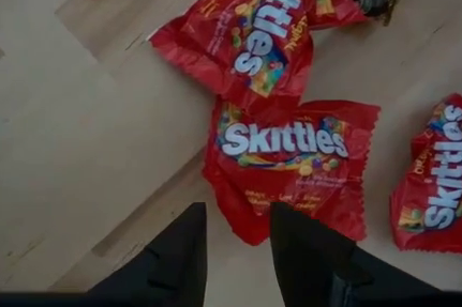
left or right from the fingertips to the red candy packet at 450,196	right
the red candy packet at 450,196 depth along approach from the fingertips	4 cm
